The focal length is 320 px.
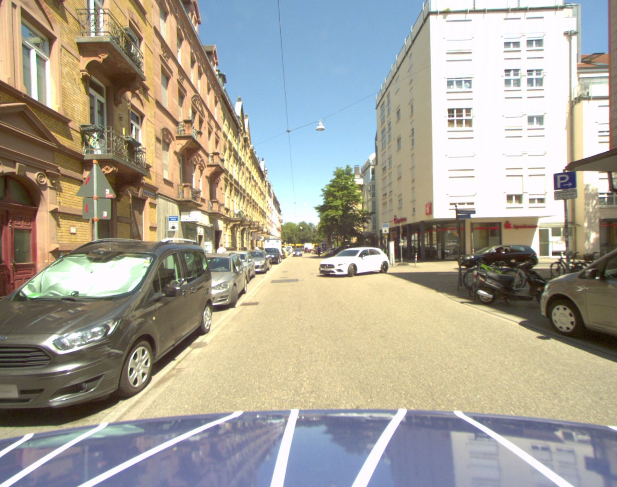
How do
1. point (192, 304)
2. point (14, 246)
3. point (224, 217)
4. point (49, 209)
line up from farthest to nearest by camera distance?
point (224, 217) → point (49, 209) → point (14, 246) → point (192, 304)

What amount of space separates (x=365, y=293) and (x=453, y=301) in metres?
2.76

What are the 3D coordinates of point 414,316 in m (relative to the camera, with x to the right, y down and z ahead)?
(2.45, 1.70, 7.44)

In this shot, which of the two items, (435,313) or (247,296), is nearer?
(435,313)

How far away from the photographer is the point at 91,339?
9.08 feet

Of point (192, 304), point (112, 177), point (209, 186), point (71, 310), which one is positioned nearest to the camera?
point (71, 310)

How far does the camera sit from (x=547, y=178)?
75.1ft

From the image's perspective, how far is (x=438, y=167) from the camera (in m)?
22.7

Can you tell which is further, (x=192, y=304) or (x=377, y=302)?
(x=377, y=302)

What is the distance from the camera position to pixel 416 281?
46.4 feet

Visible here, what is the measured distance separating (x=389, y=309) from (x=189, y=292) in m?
5.23

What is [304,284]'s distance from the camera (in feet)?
45.9

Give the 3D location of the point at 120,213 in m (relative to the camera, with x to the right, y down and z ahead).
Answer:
(-7.03, -1.12, 11.61)

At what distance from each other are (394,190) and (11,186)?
2980 centimetres

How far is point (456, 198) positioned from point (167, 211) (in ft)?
61.5

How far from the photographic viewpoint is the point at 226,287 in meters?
7.96

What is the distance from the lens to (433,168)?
2311cm

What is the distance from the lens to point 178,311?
445cm

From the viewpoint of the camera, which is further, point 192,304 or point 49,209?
point 49,209

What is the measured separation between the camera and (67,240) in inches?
349

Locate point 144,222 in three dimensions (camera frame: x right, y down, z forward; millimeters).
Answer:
(-7064, -882, 13410)

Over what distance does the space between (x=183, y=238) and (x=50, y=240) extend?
381 inches

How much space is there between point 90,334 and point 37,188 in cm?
741
